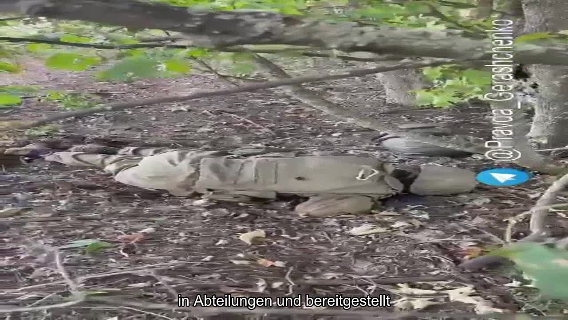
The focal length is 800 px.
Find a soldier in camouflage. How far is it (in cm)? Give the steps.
Pixel: (267, 175)
Opposite edges: (5, 151), (472, 189)
Apparent size = sqrt((472 - 5)**2 + (189 - 151)**2) = 469 px
Real size ~ 177.7 cm
Distance from the camera = focal length * real size / apparent size = 800 * 177.7 / 469 = 303.1 cm
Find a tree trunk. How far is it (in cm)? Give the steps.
Pixel: (401, 86)
Opposite edges: (383, 86), (427, 85)
Apparent size = sqrt((427 - 383)**2 + (86 - 85)**2) = 44 px
Real size ~ 22.7 cm
Distance from the camera = focal length * real size / apparent size = 800 * 22.7 / 44 = 412.7 cm
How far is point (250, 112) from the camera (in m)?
4.11
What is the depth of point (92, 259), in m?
2.69
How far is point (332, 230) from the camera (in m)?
2.84
